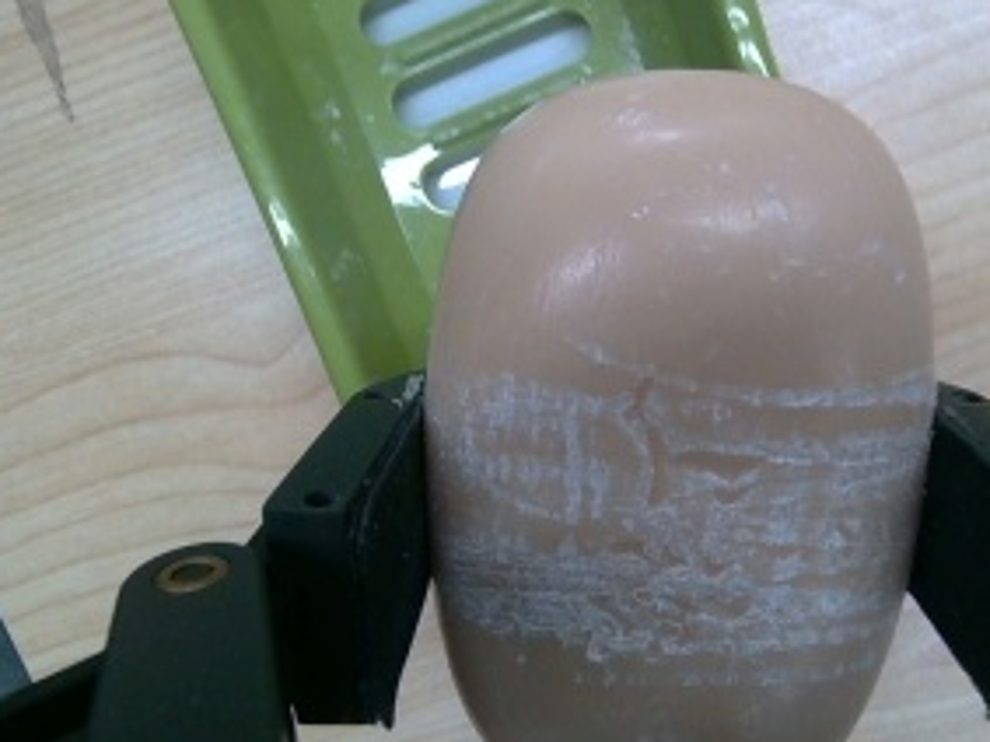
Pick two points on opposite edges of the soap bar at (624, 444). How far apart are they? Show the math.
Actual size ≈ 4.8 cm
Endpoints: (428, 444), (925, 444)
Size in pixels = 925 - 428 = 497 px
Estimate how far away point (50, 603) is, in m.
0.19
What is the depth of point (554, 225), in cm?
6.4
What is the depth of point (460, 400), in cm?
6.9
